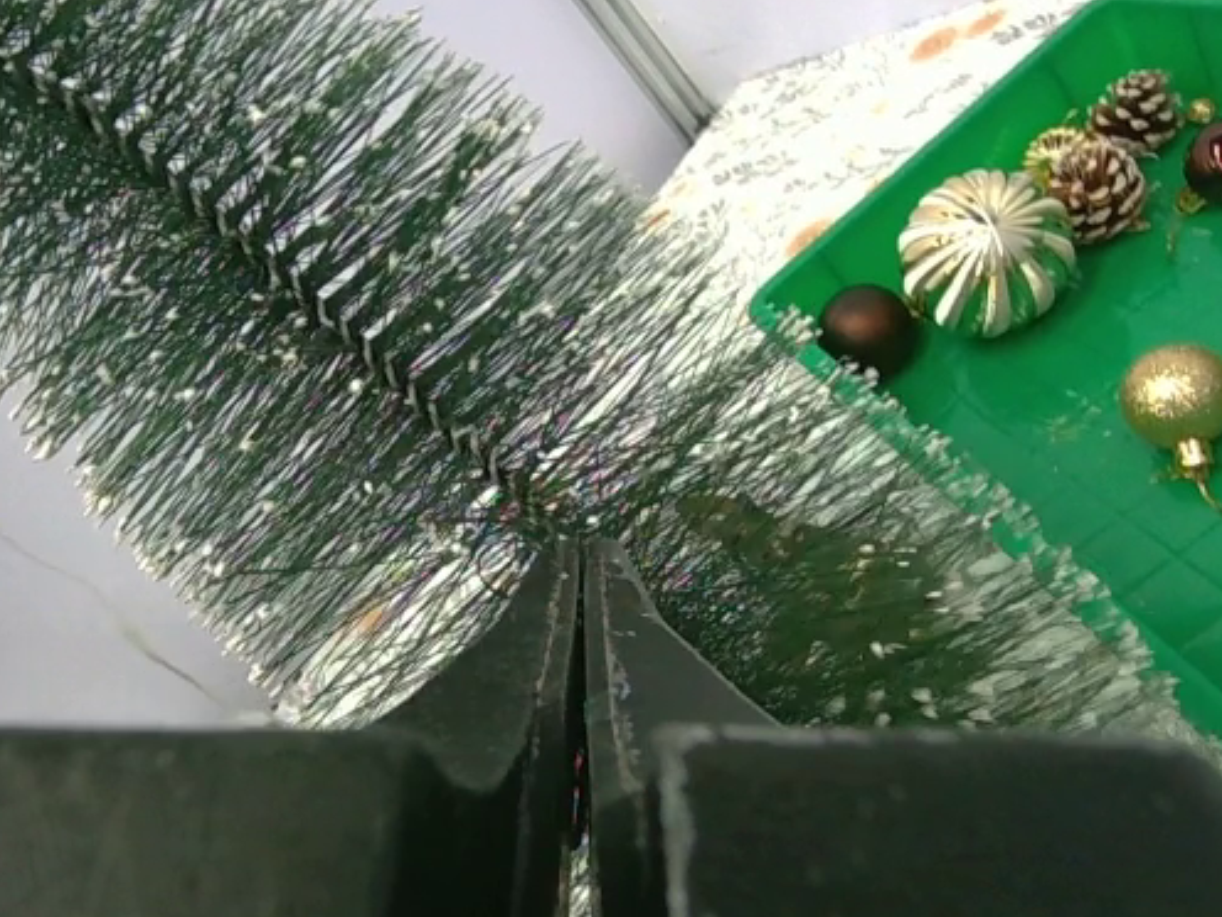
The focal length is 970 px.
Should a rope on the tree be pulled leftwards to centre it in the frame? No.
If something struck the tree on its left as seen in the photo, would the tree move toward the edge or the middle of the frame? The middle.
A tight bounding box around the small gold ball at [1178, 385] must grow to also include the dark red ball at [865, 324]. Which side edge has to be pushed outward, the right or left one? Left.
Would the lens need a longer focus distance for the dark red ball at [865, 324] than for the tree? Yes.
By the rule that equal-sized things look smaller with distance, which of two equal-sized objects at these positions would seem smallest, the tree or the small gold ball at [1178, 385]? The small gold ball.
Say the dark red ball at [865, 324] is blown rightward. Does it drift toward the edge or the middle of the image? The edge.
